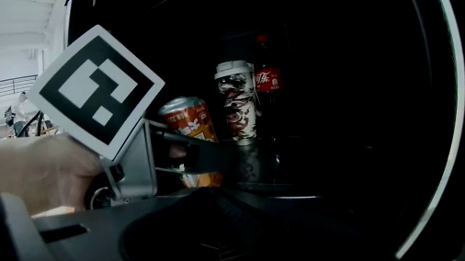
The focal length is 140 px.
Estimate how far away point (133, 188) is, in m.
0.077
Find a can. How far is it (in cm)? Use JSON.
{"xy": [233, 76], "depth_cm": 27.4}
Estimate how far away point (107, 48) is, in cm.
6.7
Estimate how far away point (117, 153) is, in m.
0.070
